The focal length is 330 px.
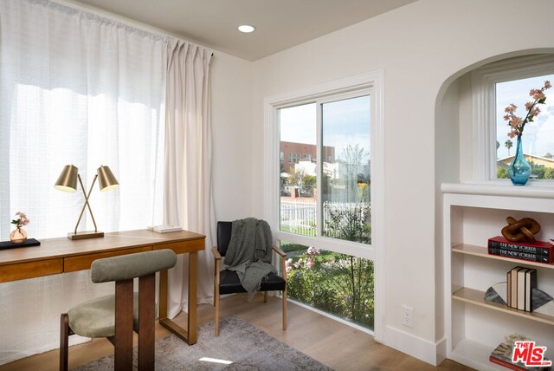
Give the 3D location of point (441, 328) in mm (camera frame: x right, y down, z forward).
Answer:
(1222, 1056, 2445)

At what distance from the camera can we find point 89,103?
2.64 metres

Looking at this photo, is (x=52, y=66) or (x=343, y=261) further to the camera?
(x=343, y=261)

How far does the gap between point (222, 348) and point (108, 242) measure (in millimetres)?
1165

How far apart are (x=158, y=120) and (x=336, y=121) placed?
5.45 feet

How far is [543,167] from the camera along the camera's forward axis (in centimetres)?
229

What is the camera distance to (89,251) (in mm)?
2092

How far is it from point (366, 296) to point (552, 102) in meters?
2.02

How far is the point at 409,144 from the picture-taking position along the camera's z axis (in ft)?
8.18

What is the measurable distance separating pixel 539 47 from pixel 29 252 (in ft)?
10.8

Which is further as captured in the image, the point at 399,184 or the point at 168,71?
the point at 168,71

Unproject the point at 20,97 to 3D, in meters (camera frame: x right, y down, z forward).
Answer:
(-1.82, -0.62, 2.34)

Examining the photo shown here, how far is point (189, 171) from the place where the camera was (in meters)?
3.21

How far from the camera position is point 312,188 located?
3.39m

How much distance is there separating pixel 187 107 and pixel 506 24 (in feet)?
8.48

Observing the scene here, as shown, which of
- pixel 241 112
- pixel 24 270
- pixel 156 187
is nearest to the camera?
pixel 24 270

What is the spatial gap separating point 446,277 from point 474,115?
126 centimetres

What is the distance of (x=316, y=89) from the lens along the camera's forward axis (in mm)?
3141

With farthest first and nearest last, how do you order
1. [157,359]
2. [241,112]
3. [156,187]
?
1. [241,112]
2. [156,187]
3. [157,359]

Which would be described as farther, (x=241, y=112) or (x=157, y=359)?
(x=241, y=112)

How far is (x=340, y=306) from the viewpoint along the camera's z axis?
3.13 metres

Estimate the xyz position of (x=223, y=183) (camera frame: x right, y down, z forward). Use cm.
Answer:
(-58, -2, 361)

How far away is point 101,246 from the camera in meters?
2.22
